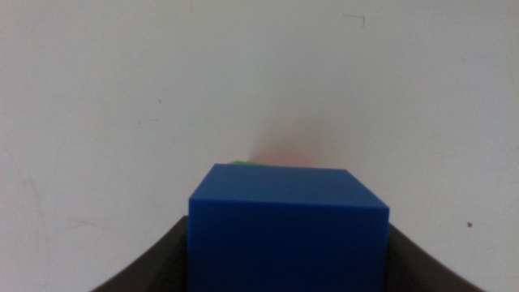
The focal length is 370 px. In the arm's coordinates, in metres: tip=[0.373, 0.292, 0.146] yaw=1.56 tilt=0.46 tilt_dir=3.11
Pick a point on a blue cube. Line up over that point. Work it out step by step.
Blue cube: pixel (288, 227)
Where the gripper would land: (276, 246)
Gap right in the picture ≈ 0.002 m
Gap up in the picture ≈ 0.008 m
Picture right, in the arm's axes = (cos(yaw), sin(yaw)) = (cos(1.56), sin(1.56)) = (0.011, 1.000)
Picture up, in the arm's axes = (-sin(yaw), cos(yaw)) = (-1.000, 0.011)
Move = gap right * picture right + gap up * picture up = 0.002 * (0.011, 1.000) + 0.008 * (-1.000, 0.011) = (-0.008, 0.002) m
Target = tip + move = (0.373, 0.292) + (-0.008, 0.002) = (0.365, 0.294) m
Distance to move = sqrt((-0.008)^2 + 0.002^2) = 0.008 m
Already lined up (within 0.02 m)? 0.008 < 0.02, so yes
